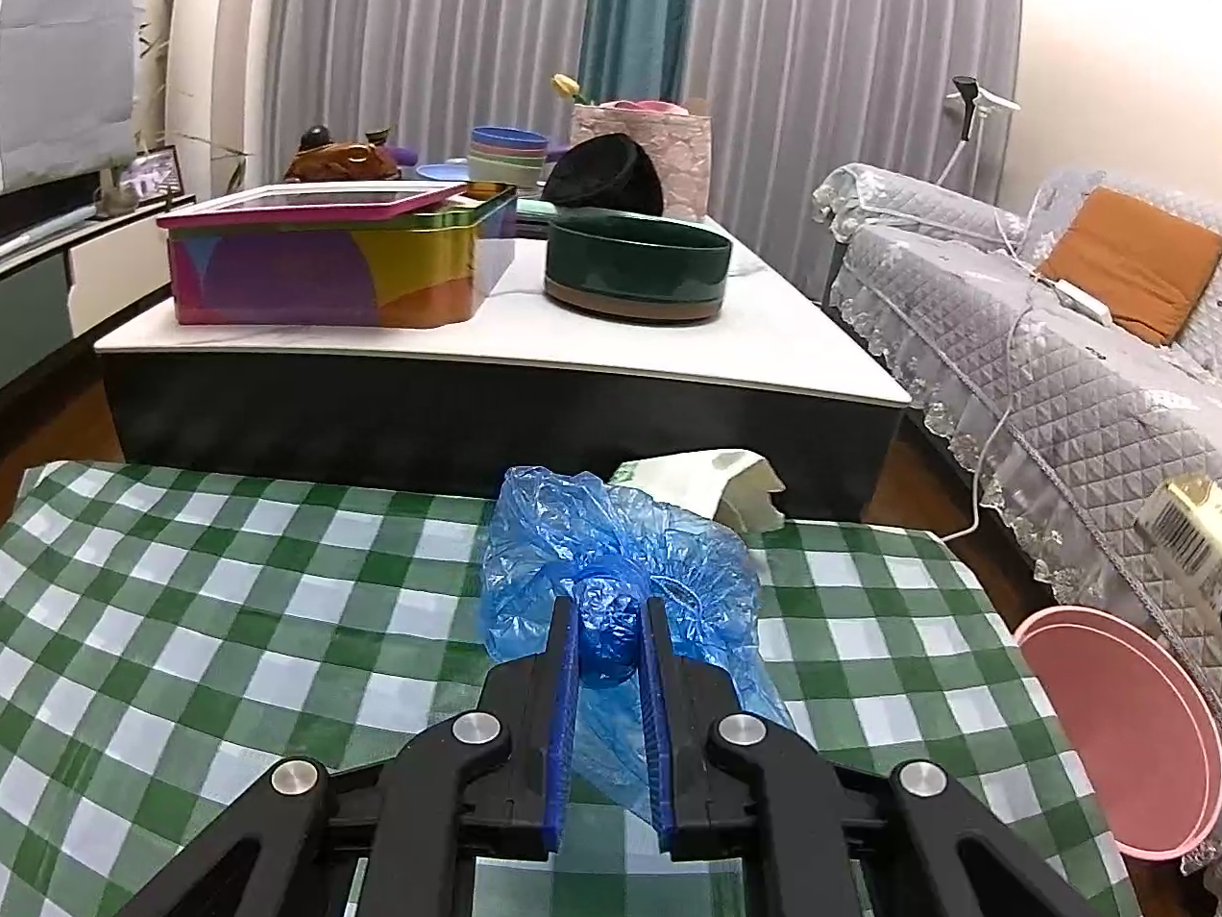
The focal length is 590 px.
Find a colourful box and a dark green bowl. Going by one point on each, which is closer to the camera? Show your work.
Colourful box: pixel (251, 267), depth ≈ 32.7 cm
Dark green bowl: pixel (613, 263), depth ≈ 38.5 cm
Depths: 32.7 < 38.5
Closer: colourful box
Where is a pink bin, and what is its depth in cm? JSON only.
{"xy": [1083, 671], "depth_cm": 38.3}
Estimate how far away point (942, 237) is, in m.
1.511
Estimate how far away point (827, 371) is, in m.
0.377
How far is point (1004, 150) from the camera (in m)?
1.754
